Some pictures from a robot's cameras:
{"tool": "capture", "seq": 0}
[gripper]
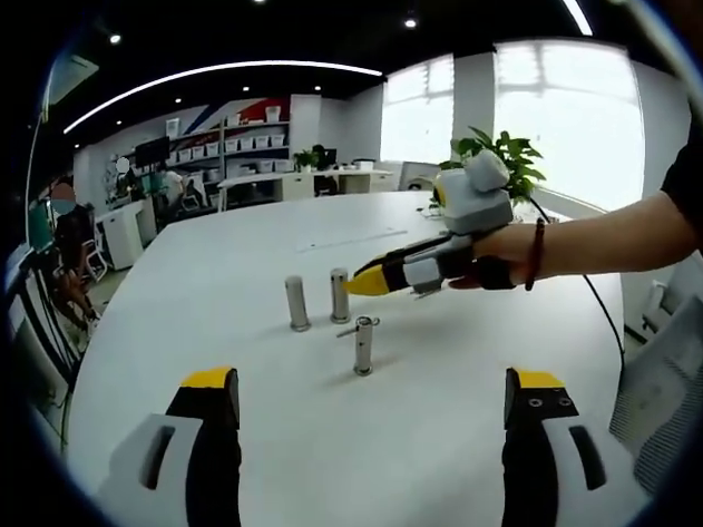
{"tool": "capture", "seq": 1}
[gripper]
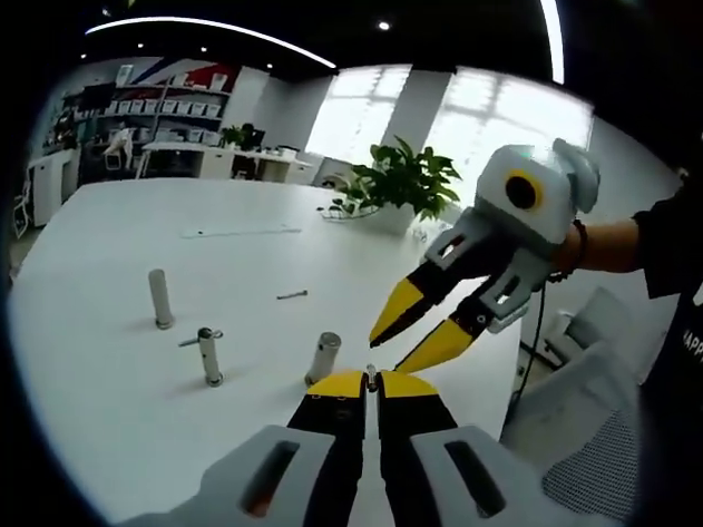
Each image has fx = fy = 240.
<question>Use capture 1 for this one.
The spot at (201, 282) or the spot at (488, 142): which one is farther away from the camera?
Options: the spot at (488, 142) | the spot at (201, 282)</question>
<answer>the spot at (488, 142)</answer>
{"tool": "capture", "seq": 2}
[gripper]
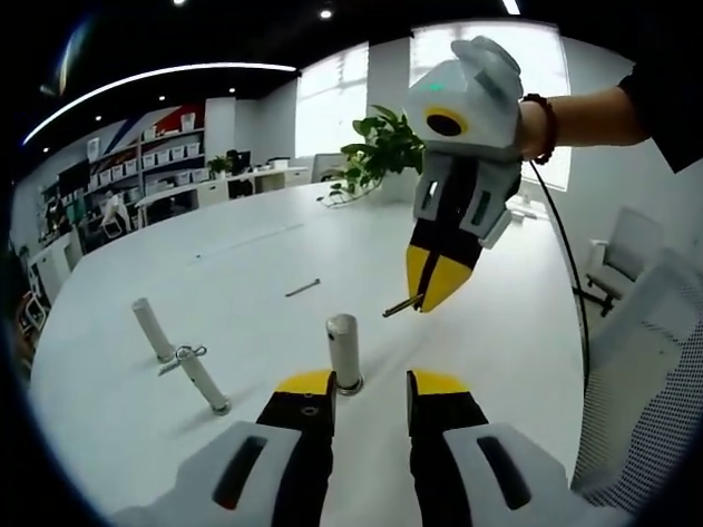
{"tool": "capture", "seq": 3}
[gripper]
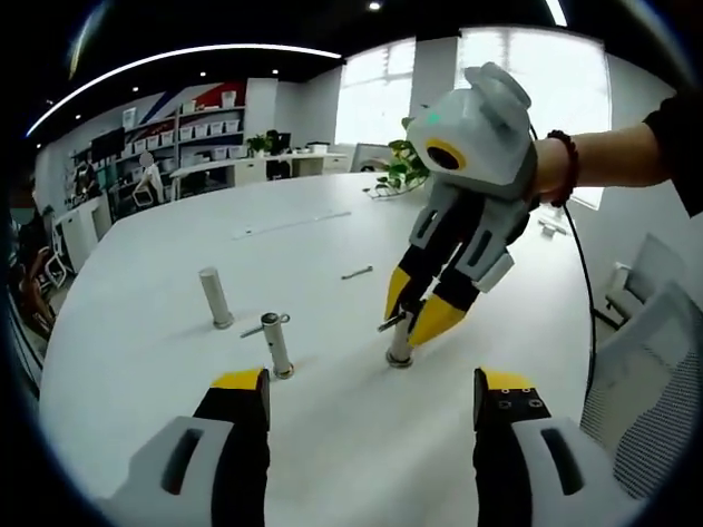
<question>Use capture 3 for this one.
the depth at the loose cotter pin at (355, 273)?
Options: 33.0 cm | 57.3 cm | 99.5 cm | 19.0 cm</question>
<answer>33.0 cm</answer>
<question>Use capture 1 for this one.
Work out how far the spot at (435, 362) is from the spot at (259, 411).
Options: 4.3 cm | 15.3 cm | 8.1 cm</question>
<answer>15.3 cm</answer>
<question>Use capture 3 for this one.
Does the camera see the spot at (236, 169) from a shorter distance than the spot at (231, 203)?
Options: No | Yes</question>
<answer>No</answer>
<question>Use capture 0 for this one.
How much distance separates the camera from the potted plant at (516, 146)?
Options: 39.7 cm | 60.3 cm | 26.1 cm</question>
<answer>60.3 cm</answer>
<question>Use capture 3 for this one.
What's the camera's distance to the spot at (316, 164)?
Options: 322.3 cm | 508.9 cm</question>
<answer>322.3 cm</answer>
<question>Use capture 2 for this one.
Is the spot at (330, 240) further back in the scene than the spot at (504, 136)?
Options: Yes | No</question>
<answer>Yes</answer>
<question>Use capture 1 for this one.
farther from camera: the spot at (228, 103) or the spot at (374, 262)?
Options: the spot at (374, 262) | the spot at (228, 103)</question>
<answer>the spot at (228, 103)</answer>
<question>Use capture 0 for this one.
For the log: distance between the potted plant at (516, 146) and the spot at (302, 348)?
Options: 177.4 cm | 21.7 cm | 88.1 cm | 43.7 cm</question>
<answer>88.1 cm</answer>
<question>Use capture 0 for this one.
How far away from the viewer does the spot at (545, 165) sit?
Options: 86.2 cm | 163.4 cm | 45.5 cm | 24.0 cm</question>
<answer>163.4 cm</answer>
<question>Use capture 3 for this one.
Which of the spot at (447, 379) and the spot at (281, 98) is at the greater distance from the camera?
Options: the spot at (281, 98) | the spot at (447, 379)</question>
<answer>the spot at (281, 98)</answer>
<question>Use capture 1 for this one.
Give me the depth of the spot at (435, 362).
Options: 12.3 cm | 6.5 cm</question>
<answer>12.3 cm</answer>
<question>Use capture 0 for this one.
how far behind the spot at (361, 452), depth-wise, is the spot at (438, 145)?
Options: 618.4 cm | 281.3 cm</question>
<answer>281.3 cm</answer>
